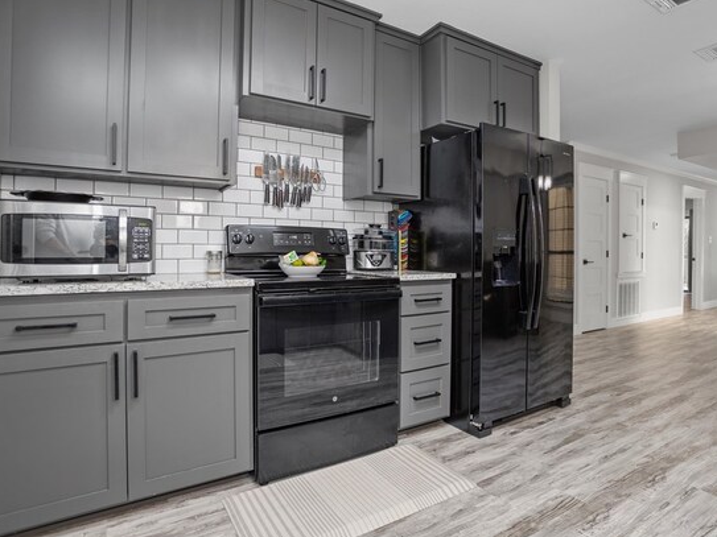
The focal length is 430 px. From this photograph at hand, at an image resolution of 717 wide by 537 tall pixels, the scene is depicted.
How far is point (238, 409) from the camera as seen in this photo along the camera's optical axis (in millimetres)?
2055

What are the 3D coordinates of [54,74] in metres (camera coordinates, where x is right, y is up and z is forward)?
(-1.33, 0.85, 1.94)

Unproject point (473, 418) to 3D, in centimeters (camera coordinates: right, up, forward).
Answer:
(72, -94, 266)

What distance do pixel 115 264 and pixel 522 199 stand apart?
229 centimetres

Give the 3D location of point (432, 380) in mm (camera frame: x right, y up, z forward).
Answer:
(469, -707, 2700)

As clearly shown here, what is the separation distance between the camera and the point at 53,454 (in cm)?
172

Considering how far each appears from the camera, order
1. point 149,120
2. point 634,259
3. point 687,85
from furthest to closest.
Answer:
point 634,259
point 687,85
point 149,120

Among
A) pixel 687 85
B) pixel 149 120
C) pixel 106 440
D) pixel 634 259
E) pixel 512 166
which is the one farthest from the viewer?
pixel 634 259

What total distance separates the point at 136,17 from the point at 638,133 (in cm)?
566

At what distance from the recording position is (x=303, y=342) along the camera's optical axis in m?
2.17

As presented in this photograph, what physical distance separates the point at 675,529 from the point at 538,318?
132 cm

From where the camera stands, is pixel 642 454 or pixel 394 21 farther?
pixel 394 21

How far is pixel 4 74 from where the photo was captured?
1854 mm

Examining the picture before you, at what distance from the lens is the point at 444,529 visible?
175cm

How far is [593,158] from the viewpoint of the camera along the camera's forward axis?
606 centimetres

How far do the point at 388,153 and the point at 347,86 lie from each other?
0.49 m

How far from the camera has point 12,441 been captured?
1658 mm

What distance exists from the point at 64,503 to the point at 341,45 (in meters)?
2.65

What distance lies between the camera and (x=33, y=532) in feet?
5.80

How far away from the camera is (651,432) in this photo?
2666mm

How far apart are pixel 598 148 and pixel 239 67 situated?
5552mm

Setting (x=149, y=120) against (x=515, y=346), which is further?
(x=515, y=346)
